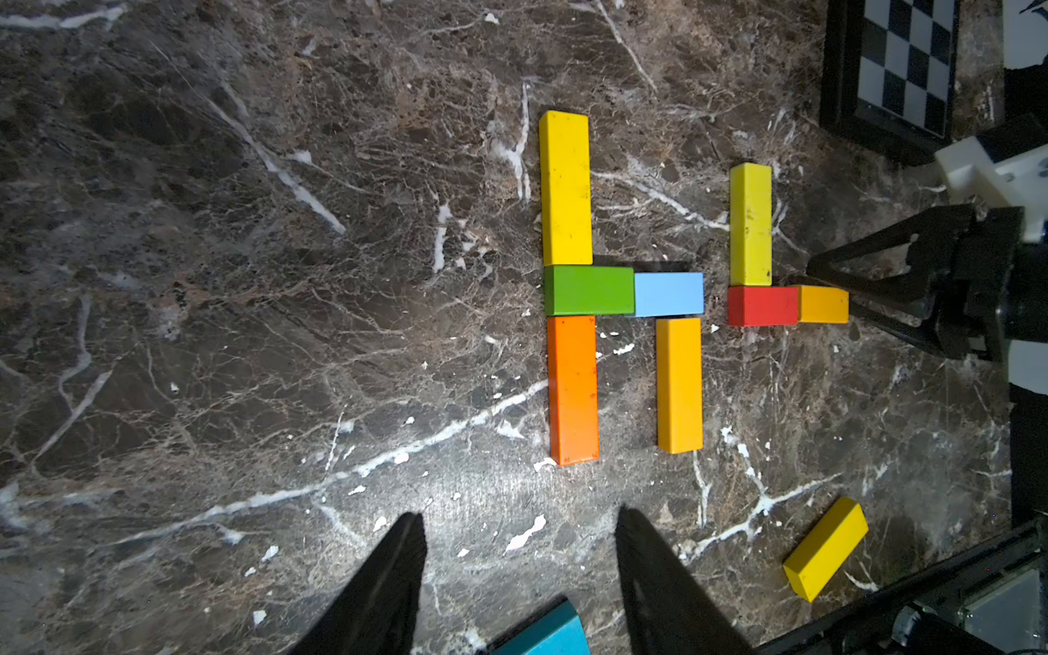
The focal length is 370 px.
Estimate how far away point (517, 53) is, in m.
0.237
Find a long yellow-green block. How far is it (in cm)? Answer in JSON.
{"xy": [751, 176], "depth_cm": 28.6}
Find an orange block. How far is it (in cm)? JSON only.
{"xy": [573, 331], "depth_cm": 23.5}
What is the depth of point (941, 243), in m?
0.230
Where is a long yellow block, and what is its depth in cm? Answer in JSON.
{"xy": [842, 528], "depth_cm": 32.2}
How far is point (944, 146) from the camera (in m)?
0.347
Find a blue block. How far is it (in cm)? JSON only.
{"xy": [667, 294], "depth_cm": 26.0}
